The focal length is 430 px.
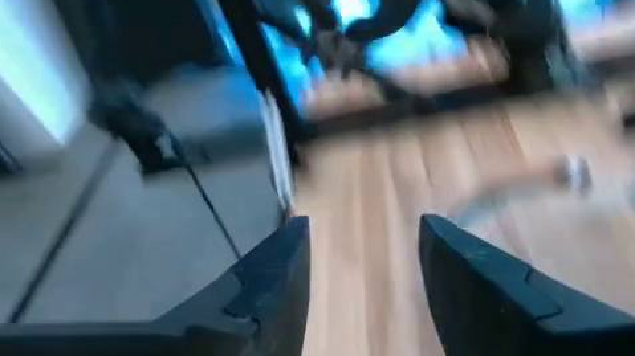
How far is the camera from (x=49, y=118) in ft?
8.223

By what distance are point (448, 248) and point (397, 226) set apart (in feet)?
1.475

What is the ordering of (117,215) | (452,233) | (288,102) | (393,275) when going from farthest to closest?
(117,215) → (288,102) → (393,275) → (452,233)

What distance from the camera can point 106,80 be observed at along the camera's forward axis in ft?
2.039

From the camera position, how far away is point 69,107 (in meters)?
2.642

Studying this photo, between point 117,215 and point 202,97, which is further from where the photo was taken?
point 202,97

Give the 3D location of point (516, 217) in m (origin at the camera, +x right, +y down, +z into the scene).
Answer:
(0.228, 0.045, 0.484)

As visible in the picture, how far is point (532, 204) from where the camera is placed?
1.604ft

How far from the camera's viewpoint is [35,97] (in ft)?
7.935

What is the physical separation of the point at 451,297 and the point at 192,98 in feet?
8.302

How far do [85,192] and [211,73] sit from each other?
3.282ft

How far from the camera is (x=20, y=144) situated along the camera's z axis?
2.459 metres

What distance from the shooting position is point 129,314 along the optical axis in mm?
1505

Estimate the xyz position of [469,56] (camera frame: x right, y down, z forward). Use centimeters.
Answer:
(25.6, -20.4, 70.0)

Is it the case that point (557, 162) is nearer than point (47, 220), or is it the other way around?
point (557, 162)

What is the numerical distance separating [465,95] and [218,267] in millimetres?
1162

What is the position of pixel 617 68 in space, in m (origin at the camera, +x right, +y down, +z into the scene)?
(0.428, -0.157, 0.588)

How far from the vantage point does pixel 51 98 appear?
2.522 meters

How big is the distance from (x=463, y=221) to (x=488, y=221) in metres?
0.028

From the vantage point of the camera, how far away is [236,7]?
0.517 m

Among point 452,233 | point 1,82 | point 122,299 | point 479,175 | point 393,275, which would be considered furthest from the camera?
point 1,82

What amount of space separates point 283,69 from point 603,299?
45.2 centimetres

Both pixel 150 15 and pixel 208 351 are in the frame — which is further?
pixel 150 15
